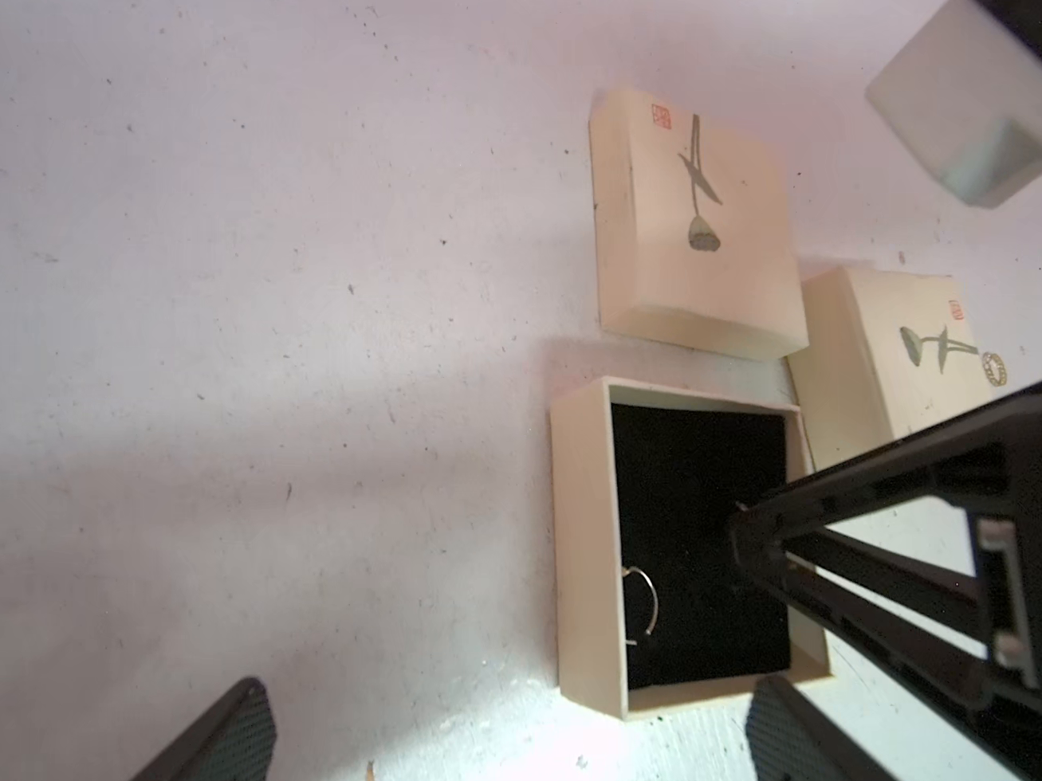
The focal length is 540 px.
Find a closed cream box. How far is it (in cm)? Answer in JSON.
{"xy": [901, 354], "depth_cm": 21.9}
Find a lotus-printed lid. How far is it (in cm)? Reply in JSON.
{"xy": [692, 225], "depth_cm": 20.2}
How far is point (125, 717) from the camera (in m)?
0.117
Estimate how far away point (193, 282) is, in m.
0.141
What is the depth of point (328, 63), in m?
0.174
